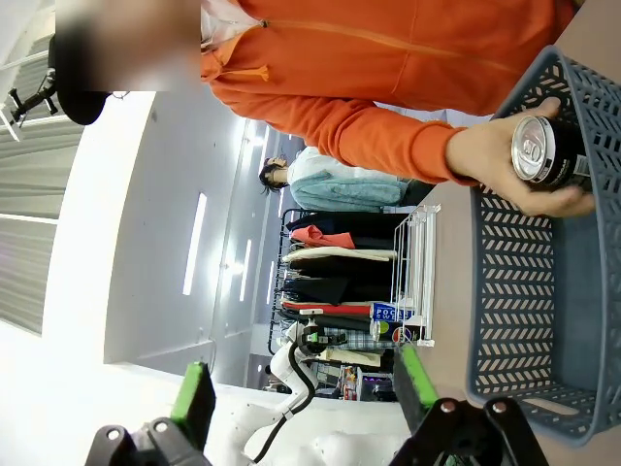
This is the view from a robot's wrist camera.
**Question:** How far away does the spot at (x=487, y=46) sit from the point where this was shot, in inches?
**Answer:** 15.4in.

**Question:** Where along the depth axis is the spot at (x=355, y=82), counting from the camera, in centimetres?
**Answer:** 46.3cm.

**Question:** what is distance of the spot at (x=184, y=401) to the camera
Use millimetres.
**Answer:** 105mm.

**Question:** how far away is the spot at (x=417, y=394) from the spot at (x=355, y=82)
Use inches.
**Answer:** 17.9in.

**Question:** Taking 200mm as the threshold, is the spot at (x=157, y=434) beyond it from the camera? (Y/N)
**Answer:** N.

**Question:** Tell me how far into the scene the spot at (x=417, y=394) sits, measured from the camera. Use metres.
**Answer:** 0.107m.

